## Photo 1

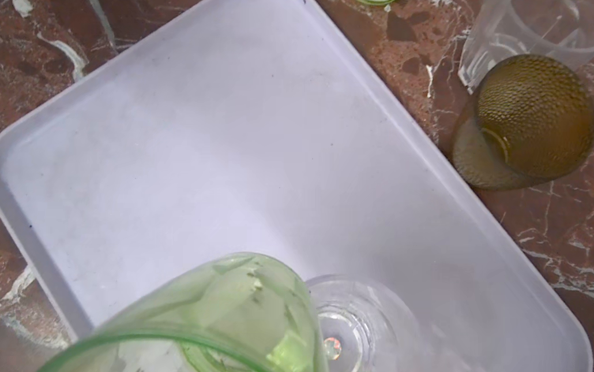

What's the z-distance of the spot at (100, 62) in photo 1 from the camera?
32.4 cm.
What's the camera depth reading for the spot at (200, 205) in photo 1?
29.0 cm.
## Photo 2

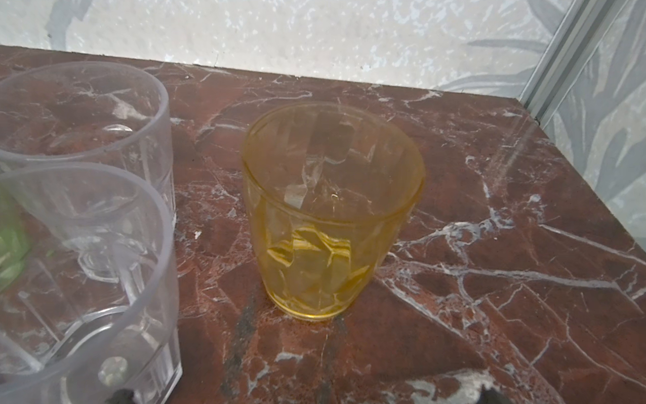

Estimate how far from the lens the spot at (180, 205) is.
24.3 cm.
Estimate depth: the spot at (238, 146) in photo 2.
30.0 cm.
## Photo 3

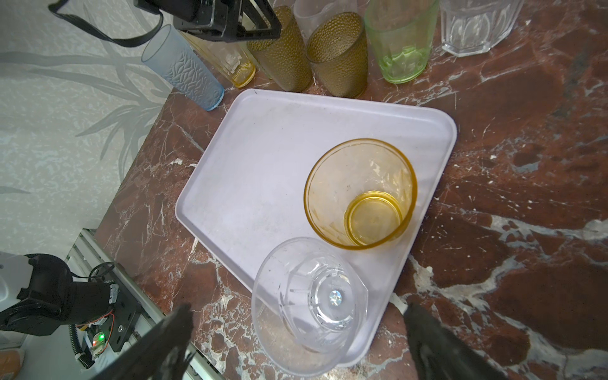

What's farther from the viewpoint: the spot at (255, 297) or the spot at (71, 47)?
The spot at (71, 47).
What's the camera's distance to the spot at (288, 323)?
19.1 cm.
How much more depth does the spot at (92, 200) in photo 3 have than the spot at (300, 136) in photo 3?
27.6 cm.
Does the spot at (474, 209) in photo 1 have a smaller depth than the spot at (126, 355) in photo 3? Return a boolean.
False
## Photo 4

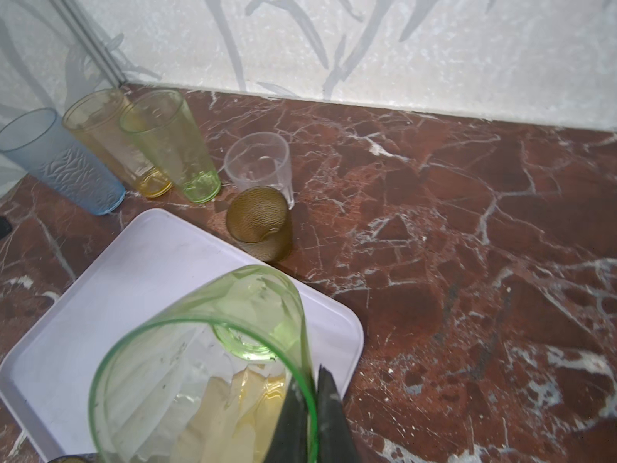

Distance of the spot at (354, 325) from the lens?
28.8 cm.
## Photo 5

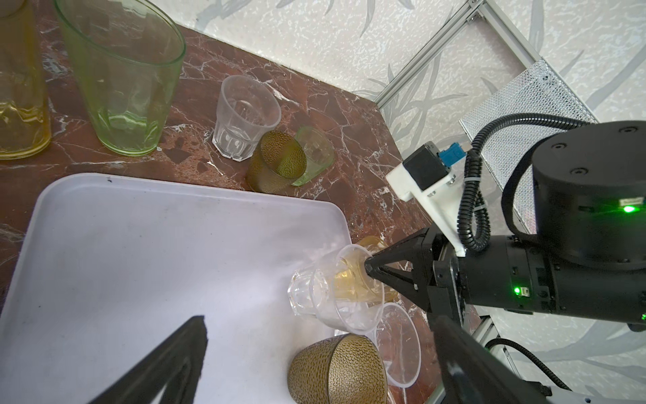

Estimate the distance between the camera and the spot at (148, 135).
25.5 cm.
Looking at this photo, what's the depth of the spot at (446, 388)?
8.6 cm.
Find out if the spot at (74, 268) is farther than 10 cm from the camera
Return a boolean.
True
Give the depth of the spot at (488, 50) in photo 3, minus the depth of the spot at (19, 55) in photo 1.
-8.1 cm.
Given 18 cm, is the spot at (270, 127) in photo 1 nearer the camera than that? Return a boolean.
False
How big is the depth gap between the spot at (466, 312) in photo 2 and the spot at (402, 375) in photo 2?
3.4 cm.
